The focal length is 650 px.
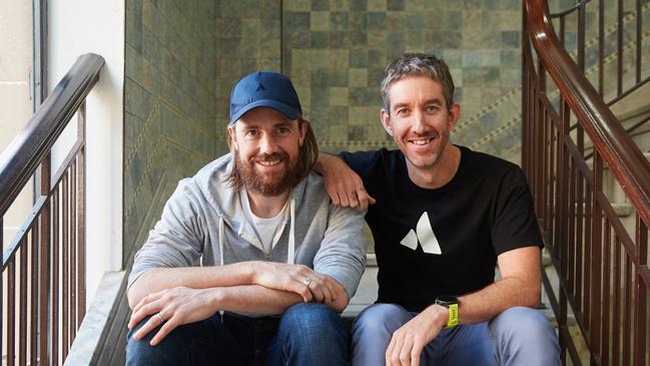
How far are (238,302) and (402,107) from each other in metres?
0.72

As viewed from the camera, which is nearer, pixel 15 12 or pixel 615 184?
pixel 15 12

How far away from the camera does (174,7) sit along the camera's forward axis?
3182 mm

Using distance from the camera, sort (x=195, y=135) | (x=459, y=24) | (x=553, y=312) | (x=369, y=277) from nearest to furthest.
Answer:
(x=553, y=312)
(x=369, y=277)
(x=195, y=135)
(x=459, y=24)

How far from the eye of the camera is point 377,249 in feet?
6.56

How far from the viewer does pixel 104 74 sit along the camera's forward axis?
218 cm

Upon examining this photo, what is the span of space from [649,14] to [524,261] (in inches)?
141

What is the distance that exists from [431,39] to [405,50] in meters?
0.20

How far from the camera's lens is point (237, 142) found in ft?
6.04

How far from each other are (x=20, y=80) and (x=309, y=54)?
2.72 m

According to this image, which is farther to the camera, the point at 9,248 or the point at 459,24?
the point at 459,24

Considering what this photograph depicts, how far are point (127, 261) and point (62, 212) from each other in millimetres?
382

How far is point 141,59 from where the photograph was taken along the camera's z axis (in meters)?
2.41

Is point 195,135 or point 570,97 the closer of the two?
point 570,97

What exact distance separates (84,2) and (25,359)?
119cm

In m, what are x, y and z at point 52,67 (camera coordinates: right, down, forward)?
(-0.94, -0.40, 2.23)

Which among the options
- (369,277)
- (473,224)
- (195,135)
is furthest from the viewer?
(195,135)

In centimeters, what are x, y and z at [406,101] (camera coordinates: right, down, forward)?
(23, -23, 184)

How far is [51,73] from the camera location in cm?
224

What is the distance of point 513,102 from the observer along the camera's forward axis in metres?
4.77

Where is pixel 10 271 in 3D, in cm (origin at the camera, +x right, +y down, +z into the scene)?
(-73, 20, 150)

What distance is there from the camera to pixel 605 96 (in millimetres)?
4289

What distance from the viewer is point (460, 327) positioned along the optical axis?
183cm
